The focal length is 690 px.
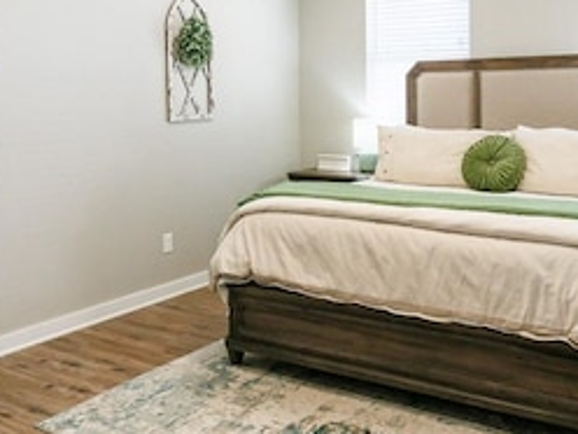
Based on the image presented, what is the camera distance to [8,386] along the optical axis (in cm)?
350

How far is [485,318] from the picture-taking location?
2730mm

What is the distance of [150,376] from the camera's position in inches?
139

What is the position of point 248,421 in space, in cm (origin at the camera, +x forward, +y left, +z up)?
(302, 15, -82)

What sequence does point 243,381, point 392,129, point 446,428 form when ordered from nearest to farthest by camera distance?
point 446,428 → point 243,381 → point 392,129

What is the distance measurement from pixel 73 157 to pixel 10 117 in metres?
0.47

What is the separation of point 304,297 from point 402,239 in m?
0.60

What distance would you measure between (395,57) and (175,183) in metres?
2.01

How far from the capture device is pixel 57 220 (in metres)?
4.09

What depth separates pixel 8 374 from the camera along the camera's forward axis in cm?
364

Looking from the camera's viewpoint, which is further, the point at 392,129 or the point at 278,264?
the point at 392,129

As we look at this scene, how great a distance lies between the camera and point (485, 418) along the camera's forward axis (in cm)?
295

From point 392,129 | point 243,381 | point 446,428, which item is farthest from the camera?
point 392,129

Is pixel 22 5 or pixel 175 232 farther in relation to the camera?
pixel 175 232

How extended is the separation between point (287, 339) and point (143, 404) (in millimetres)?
691

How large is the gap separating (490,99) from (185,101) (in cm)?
218

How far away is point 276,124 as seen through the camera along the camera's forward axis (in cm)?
574

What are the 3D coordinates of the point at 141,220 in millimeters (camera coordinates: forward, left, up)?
(4623, 950, 5)

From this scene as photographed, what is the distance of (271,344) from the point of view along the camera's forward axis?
3.44 metres

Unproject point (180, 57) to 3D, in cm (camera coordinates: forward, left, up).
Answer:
(465, 73, 111)

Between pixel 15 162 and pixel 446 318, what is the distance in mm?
2433

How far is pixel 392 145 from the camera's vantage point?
175 inches
